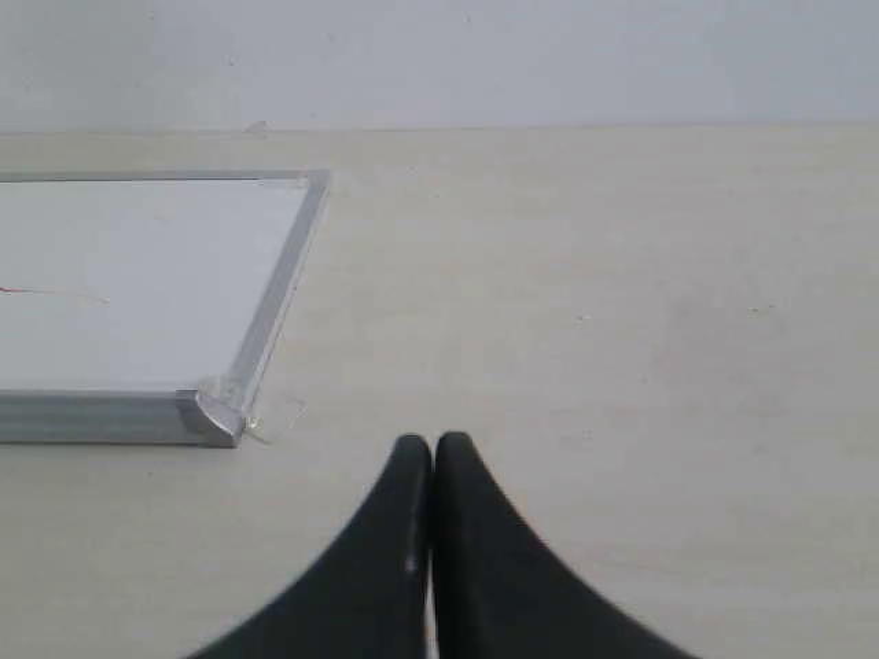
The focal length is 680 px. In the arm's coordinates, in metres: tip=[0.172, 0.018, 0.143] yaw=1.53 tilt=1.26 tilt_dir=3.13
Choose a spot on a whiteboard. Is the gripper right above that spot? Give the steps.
Whiteboard: at (139, 275)
Going straight down, the gripper lands: below the picture
Offset right in the picture: about -0.219 m
Offset up in the picture: about 0.312 m
Picture right, in the arm's axes = (cos(yaw), sin(yaw)) = (cos(1.53), sin(1.53)) = (0.041, 0.999)
Picture up, in the arm's axes = (-sin(yaw), cos(yaw)) = (-0.999, 0.041)
Move = offset right * picture right + offset up * picture up = -0.219 * (0.041, 0.999) + 0.312 * (-0.999, 0.041) = (-0.321, -0.206) m
Target = tip + move = (0.172, 0.018) + (-0.321, -0.206) = (-0.149, -0.188) m
Length of the move = sqrt((-0.321)^2 + (-0.206)^2) = 0.381 m
Lined up (within 0.02 m)? 0.381 >= 0.02, so no
